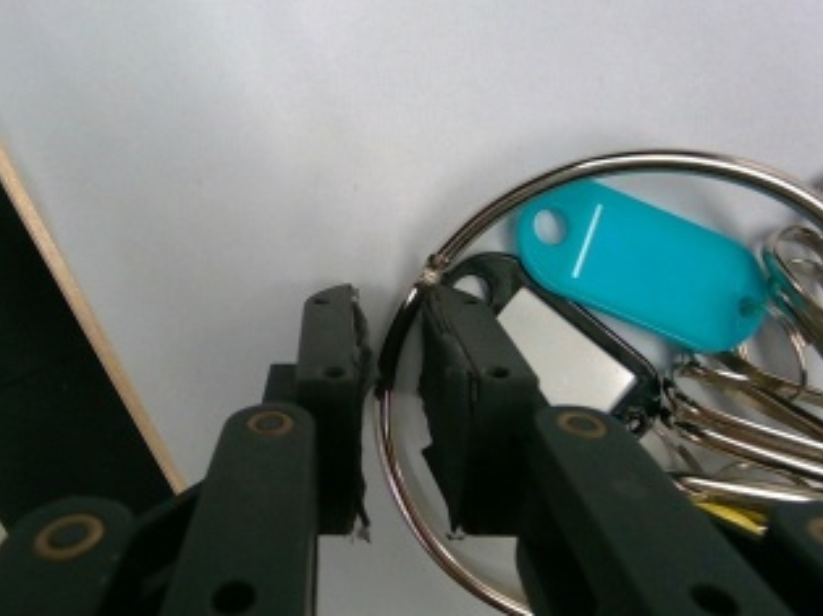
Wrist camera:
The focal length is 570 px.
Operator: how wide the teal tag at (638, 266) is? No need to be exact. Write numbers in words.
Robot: twenty millimetres
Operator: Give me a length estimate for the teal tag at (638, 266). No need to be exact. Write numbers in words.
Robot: forty-six millimetres
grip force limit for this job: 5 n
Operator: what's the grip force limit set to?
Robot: the grip force limit is set to 5 n.
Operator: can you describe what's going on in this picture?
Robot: a black two-fingered gripper is reaching over a pale surface, with its fingers on either side of the rim of a big metal ring. inside the ring there's a teal plastic tag, a black-framed tag and a bunch of smaller metal rings. at the left, the pale surface ends at a light brown edge with a dark area beyond it.
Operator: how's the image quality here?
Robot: it's a bit soft and grainy, but the main things are still easy to make out.
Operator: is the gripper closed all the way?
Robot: no, there's a gap between the fingers.
